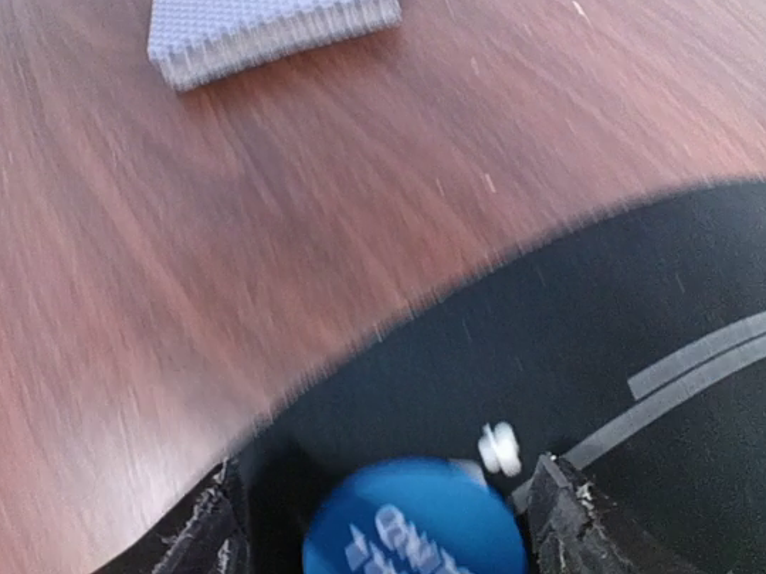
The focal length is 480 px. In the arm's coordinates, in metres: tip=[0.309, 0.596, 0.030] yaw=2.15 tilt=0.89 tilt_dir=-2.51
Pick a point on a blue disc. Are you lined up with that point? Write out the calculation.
Blue disc: pixel (413, 518)
Going straight down, the gripper lands at: (393, 488)
Offset right in the image ≈ 0.005 m
Offset up in the image ≈ -0.008 m
Image right, in the arm's axes = (cos(yaw), sin(yaw)) = (cos(2.15), sin(2.15)) = (-0.547, 0.837)
Image up, in the arm's axes = (-sin(yaw), cos(yaw)) = (-0.837, -0.547)
Move = offset right × image right + offset up × image up = 0.005 × (-0.547, 0.837) + (-0.008) × (-0.837, -0.547) = (0.004, 0.009) m
Goal = tip + move = (0.309, 0.596) + (0.004, 0.009) = (0.313, 0.605) m
Length of the move = √(0.004² + 0.009²) = 0.010 m
Lined up (within 0.02 m)? 0.010 < 0.02, so yes
